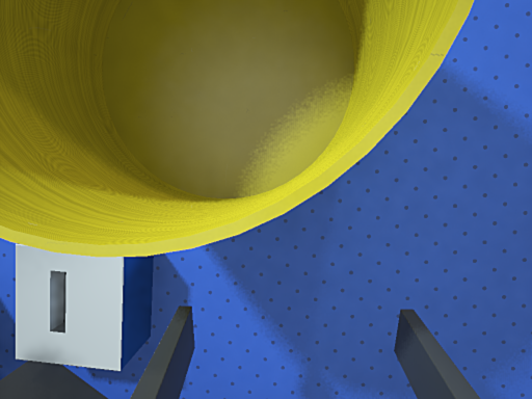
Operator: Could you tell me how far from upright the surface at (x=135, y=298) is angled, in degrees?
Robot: ~0 degrees
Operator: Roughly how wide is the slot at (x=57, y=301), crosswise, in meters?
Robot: ~0.01 m
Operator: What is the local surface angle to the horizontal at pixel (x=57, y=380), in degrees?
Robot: ~90 degrees
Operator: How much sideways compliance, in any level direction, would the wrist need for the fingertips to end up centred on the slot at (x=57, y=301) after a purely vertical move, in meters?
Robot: ~0.12 m
